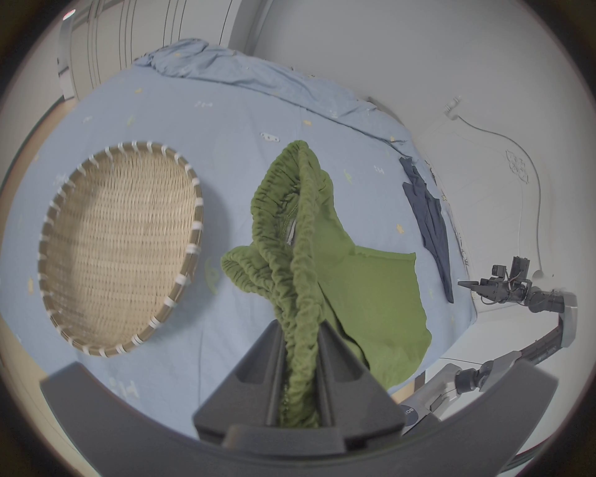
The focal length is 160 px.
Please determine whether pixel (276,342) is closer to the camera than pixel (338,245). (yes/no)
yes
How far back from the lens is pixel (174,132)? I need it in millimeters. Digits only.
266
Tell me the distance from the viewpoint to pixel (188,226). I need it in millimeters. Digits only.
210
